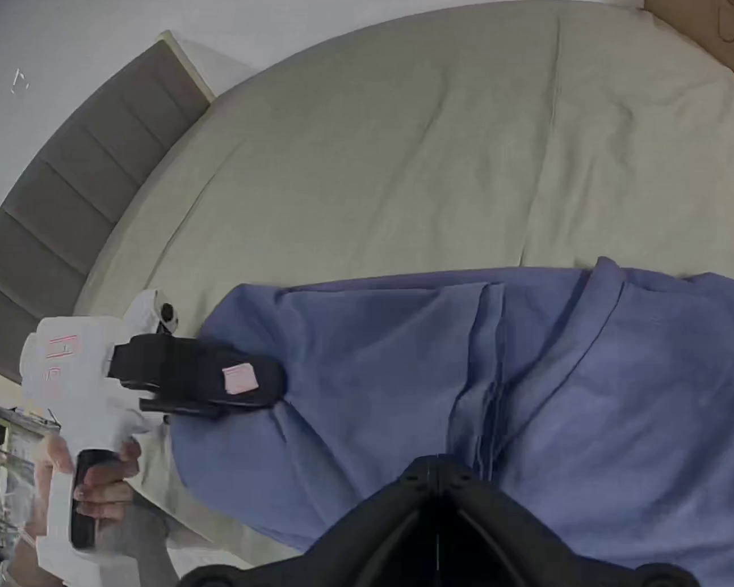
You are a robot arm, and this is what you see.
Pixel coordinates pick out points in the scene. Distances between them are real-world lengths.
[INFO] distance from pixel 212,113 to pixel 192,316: 87.0 cm
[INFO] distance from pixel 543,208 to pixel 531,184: 2.9 cm
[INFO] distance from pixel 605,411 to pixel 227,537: 26.4 cm
